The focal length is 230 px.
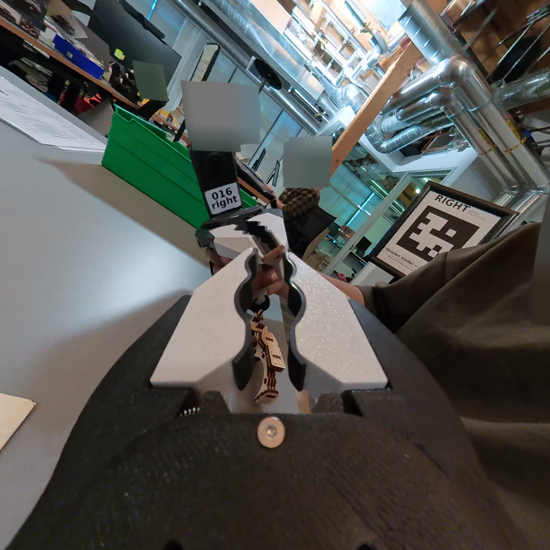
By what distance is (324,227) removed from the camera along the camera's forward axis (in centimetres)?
227.5

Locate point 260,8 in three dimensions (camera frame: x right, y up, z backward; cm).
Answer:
(-22.3, 402.6, -348.9)

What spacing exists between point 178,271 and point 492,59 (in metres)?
3.903

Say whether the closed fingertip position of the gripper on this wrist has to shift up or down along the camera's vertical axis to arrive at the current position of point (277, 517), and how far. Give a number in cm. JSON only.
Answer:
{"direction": "down", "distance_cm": 5.6}

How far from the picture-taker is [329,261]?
4.701 meters

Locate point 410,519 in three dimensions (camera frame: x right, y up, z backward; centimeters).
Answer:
(2.3, -4.2, -3.9)

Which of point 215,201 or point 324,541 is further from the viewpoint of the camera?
point 215,201

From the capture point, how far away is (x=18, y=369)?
4.65 inches

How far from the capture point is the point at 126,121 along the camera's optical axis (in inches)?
15.08

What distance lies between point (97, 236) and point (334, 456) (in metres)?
0.295

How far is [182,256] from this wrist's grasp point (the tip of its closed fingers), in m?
0.224

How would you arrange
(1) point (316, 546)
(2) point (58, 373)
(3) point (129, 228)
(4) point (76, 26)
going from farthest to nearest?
(4) point (76, 26) → (3) point (129, 228) → (2) point (58, 373) → (1) point (316, 546)

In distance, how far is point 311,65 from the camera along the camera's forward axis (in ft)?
12.304

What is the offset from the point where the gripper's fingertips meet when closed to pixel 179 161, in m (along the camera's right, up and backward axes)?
(-0.169, 0.186, -0.256)

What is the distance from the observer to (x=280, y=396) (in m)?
0.225

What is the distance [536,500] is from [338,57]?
16.064ft

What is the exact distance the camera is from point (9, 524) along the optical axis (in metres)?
0.082

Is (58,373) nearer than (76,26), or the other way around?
(58,373)

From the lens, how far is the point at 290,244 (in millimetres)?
2174

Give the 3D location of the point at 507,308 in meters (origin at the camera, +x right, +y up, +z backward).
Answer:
(0.265, -0.038, -0.264)

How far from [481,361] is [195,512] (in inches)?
12.45

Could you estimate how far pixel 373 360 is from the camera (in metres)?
0.070

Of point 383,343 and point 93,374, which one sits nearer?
point 383,343

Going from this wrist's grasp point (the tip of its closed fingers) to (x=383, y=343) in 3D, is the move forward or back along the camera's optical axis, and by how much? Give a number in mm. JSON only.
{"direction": "back", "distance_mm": 77}

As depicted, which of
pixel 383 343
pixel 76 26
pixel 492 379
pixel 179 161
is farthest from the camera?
pixel 76 26

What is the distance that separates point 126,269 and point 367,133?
4.412 meters

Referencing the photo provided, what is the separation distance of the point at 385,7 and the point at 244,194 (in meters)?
2.643
